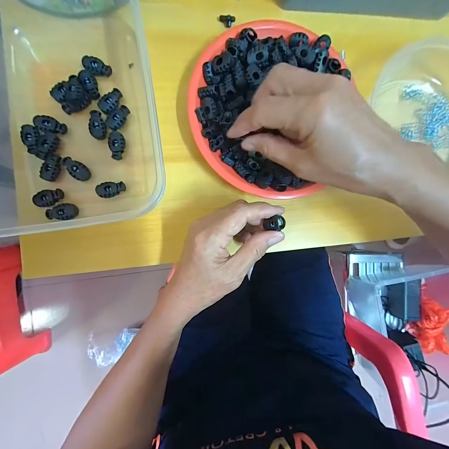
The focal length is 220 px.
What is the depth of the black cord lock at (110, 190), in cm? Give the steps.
Endpoints: (95, 192), (125, 186)
Real span ≈ 3.3 cm
Span in pixels = √((125 - 95)² + (192 - 186)²) = 31 px
Depth = focal length × real span / span in pixels = 220 × 3.3 / 31 = 23.4 cm
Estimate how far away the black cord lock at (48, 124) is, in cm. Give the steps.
Endpoints: (32, 121), (67, 127)
Real span ≈ 3.7 cm
Span in pixels = √((67 - 32)² + (127 - 121)²) = 36 px
Depth = focal length × real span / span in pixels = 220 × 3.7 / 36 = 22.6 cm
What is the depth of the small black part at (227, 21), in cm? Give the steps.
Endpoints: (217, 20), (235, 20)
Real span ≈ 2.2 cm
Span in pixels = 235 - 217 = 18 px
Depth = focal length × real span / span in pixels = 220 × 2.2 / 18 = 26.9 cm
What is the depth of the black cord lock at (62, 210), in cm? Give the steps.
Endpoints: (45, 211), (78, 211)
Real span ≈ 3.6 cm
Span in pixels = 78 - 45 = 33 px
Depth = focal length × real span / span in pixels = 220 × 3.6 / 33 = 24.0 cm
